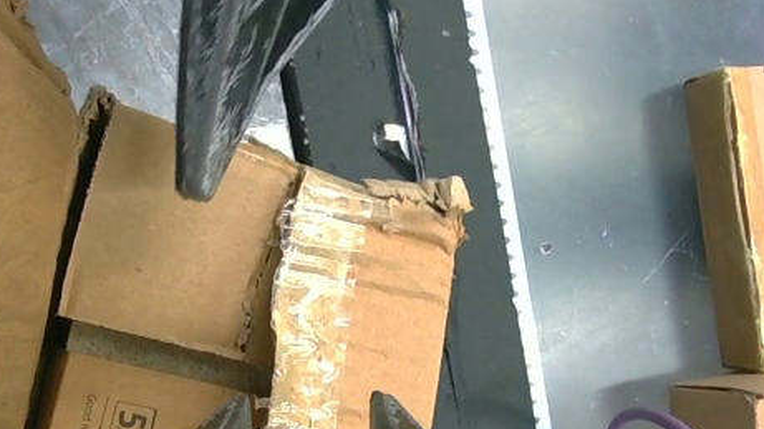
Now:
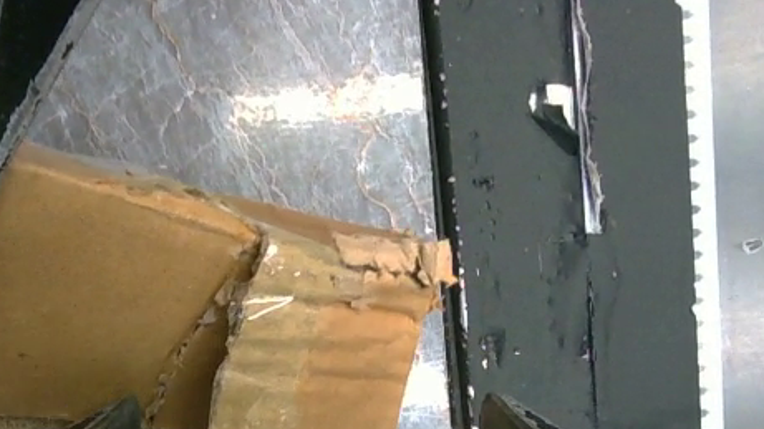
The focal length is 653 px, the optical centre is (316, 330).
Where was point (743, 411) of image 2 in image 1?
[557, 379]
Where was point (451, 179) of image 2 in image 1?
hidden
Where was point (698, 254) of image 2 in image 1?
[510, 256]
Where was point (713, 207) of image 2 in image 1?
[515, 219]
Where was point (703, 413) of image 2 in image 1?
[530, 384]
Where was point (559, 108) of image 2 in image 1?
[396, 143]
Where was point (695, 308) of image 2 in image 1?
[514, 300]
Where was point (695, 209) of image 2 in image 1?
[503, 221]
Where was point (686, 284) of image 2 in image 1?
[505, 281]
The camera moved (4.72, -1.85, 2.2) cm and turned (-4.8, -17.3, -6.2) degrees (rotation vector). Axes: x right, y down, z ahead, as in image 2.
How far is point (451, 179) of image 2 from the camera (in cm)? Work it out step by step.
Same point in image 1: hidden, so can't triangulate
Depth by eye: about 28.8 cm
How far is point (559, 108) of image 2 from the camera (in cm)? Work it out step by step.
Same point in image 1: (396, 143)
Lens distortion: small
With the camera's turn undone = (396, 143) rotated by (4.8, 17.3, 6.2) degrees = (643, 83)
Parallax in x = 643 - 559 = 84 px
Pixels from centre = 643 - 316 = 327 px
Depth = (focal length * move right - pixels from centre * move ahead) / parallax = (653 * 4.72 - 327 * 2.2) / 84 = (3082.16 - 719.4) / 84 = 2362.76 / 84 = 28.1 cm
